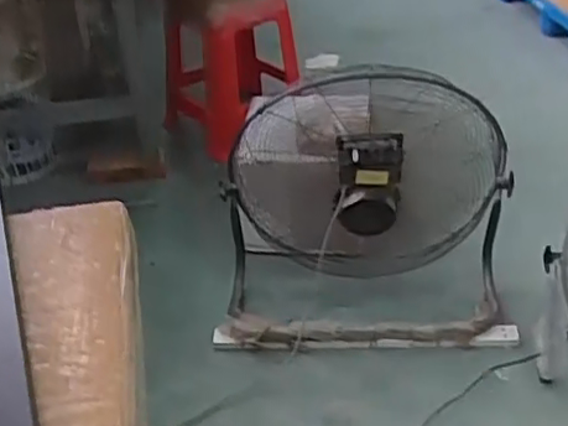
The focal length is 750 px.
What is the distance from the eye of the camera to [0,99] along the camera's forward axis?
1758 mm

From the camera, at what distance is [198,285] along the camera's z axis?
1765 millimetres

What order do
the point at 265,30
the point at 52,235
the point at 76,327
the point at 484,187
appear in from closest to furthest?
the point at 76,327 → the point at 52,235 → the point at 484,187 → the point at 265,30

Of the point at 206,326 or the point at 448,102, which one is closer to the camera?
the point at 448,102

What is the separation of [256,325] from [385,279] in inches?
13.40

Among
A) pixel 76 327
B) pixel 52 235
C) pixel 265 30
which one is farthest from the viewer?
pixel 265 30

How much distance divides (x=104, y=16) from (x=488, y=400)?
1.540 m

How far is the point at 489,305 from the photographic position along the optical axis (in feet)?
5.678

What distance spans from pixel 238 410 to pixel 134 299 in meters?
0.962

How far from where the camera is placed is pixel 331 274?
5.778ft

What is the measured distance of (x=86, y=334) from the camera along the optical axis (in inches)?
20.31

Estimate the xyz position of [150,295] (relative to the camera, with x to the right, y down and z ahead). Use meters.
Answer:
(-0.303, 0.186, 1.695)

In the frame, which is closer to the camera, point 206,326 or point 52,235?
point 52,235

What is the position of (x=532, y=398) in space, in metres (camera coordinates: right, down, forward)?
(0.467, 0.347, 1.403)

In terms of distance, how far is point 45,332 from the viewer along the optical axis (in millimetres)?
520

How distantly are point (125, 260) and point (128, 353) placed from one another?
10.0cm

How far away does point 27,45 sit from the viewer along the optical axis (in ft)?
5.478

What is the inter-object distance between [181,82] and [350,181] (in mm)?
1032

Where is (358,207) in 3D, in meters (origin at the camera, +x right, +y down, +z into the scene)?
(0.150, -0.011, 1.511)

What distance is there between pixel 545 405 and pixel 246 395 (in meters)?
0.569

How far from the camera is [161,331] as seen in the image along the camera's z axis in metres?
1.626

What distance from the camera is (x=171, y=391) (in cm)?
147.0

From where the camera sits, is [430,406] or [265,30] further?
[265,30]
